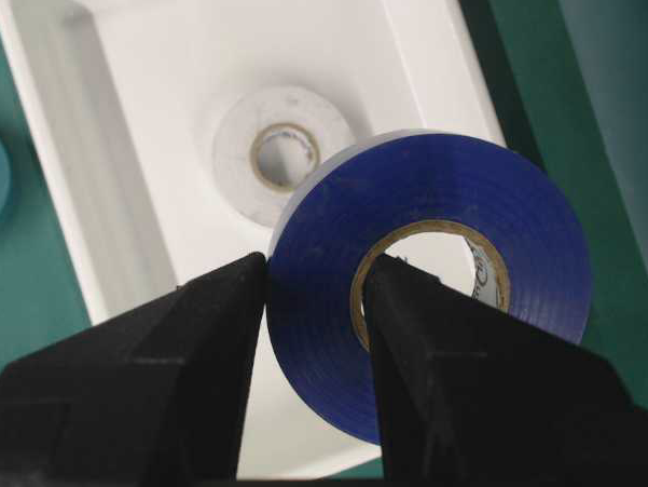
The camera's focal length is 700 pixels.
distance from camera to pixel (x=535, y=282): 15.0 cm.
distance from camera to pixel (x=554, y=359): 8.9 cm.
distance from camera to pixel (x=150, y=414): 8.2 cm.
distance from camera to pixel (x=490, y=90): 40.4 cm.
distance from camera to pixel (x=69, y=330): 36.8 cm.
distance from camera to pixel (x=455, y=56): 36.9 cm.
